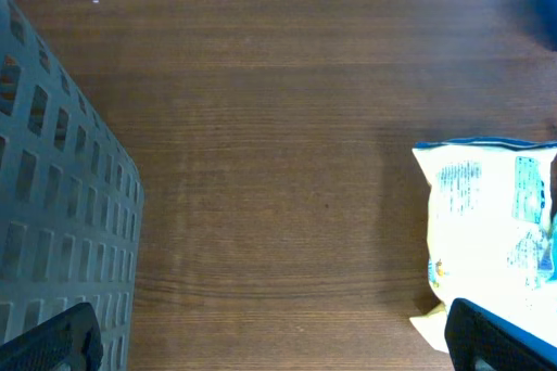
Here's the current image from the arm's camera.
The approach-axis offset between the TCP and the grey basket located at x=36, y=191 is 8.6 cm.
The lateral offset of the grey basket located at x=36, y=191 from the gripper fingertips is 11.8 cm to the left.
